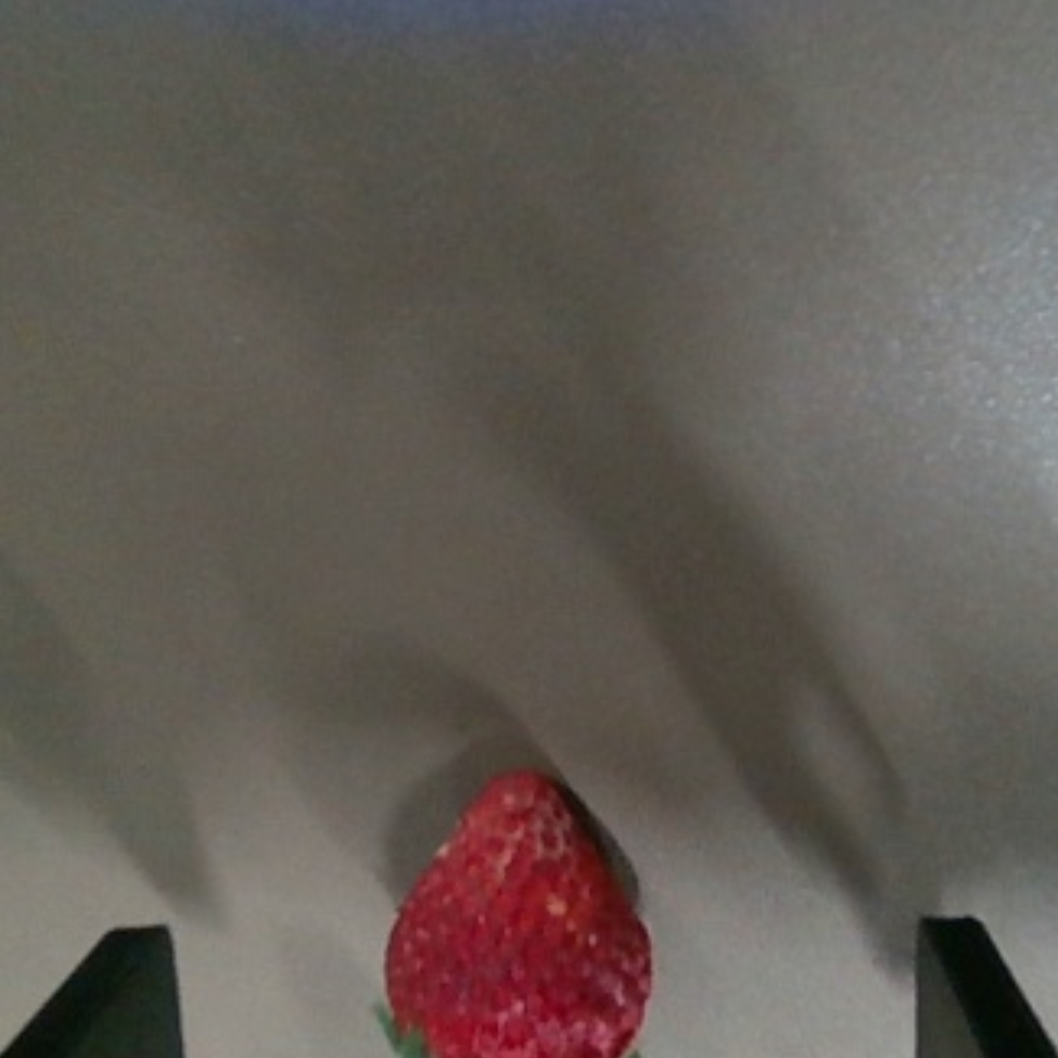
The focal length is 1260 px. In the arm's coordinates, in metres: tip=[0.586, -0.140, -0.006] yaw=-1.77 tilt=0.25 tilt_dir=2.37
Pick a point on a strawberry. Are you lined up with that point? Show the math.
Strawberry: pixel (515, 948)
Going straight down, the gripper lands at: (550, 981)
Error right in the picture ≈ 0.000 m
Error up in the picture ≈ 0.019 m
Picture right, in the arm's axes = (cos(yaw), sin(yaw)) = (cos(-1.77), sin(-1.77)) = (-0.198, -0.980)
Picture up, in the arm's axes = (-sin(yaw), cos(yaw)) = (0.980, -0.198)
Move = error right × picture right + error up × picture up = 0.000 × (-0.198, -0.980) + 0.019 × (0.980, -0.198) = (0.019, -0.004) m
Goal = tip + move = (0.586, -0.140) + (0.019, -0.004) = (0.605, -0.144) m
Length of the move = √(0.019² + (-0.004)²) = 0.019 m
Lined up (within 0.02 m)? 0.019 < 0.02, so yes
